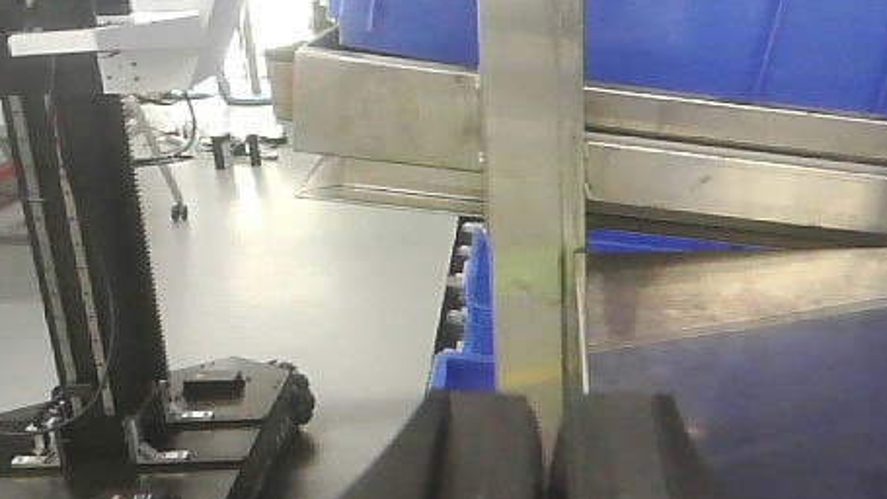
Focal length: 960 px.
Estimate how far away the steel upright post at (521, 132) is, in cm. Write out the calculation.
True size ≈ 6.0 cm
Endpoints: (483, 133), (584, 132)
Size in the image = √((584 − 483)² + (133 − 132)²) = 101 px
Distance = focal length × true size / size in the image = 960 × 6.0 / 101 = 57.0 cm
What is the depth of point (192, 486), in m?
1.48
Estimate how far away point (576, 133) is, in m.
0.57
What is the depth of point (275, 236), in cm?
259.3
